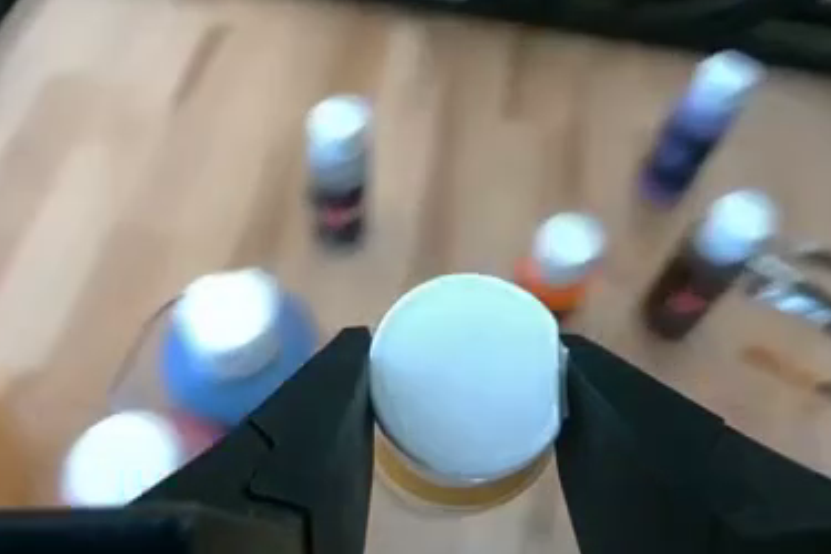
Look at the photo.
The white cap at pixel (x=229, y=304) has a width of 28 mm.
